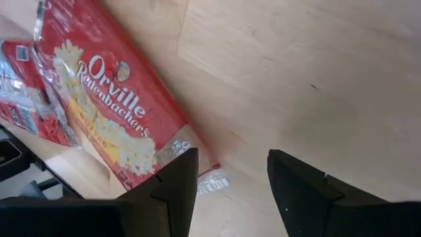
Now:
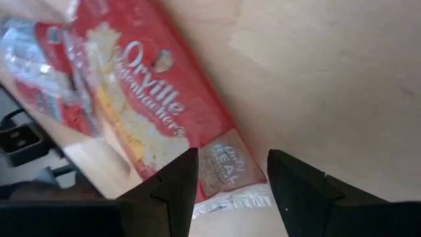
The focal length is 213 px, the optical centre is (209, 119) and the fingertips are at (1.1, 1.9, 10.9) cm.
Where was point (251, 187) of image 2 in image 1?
[209, 173]
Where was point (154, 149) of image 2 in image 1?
[127, 151]
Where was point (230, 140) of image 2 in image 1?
[185, 135]
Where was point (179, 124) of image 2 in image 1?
[144, 126]
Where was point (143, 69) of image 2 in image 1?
[107, 79]
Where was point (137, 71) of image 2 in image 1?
[102, 82]
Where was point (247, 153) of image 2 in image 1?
[201, 144]
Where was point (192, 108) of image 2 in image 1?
[152, 111]
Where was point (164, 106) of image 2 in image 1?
[130, 111]
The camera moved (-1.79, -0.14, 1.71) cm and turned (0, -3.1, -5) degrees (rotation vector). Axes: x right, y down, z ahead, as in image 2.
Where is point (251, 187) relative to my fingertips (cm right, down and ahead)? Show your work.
In image 1: (209, 173)
Lens distortion: small
With the camera's turn undone = (209, 173) rotated by (0, 3.1, 5) degrees = (216, 173)
Parallax in x = 216 - 251 = -35 px
Pixels from centre = 216 - 209 = 7 px
Depth = (focal length * move right - pixels from centre * move ahead) / parallax = (213 * (-1.79) - 7 * 1.71) / (-35) = (-381.27 - 11.97) / (-35) = -393.24 / (-35) = 11.2 cm
Right of the camera = (x - centre x) * depth / focal length = (251 - 209) * 11.2 / 213 = 2.2 cm
Down from the camera = (y - centre y) * depth / focal length = (187 - 119) * 11.2 / 213 = 3.6 cm
Offset = (right, down, depth) - fingertips = (2.2, 3.6, 11.2) - (1.1, 1.9, 10.9) = (1.1, 1.7, 0.3) cm
Between the fingers? maybe
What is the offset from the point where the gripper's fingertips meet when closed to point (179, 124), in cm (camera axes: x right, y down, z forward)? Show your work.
In image 1: (144, 126)
Lens distortion: small
With the camera's turn undone = (144, 126) rotated by (0, 3.1, 5) degrees = (156, 121)
Parallax in x = 156 - 179 = -23 px
Pixels from centre = 156 - 209 = -53 px
Depth = (focal length * move right - pixels from centre * move ahead) / parallax = (213 * (-1.79) - (-53) * 1.71) / (-23) = (-381.27 - (-90.63)) / (-23) = -290.64 / (-23) = 12.6 cm
Right of the camera = (x - centre x) * depth / focal length = (179 - 209) * 12.6 / 213 = -1.8 cm
Down from the camera = (y - centre y) * depth / focal length = (124 - 119) * 12.6 / 213 = 0.3 cm
Offset = (right, down, depth) - fingertips = (-1.8, 0.3, 12.6) - (1.1, 1.9, 10.9) = (-2.9, -1.6, 1.7) cm
Between the fingers? no
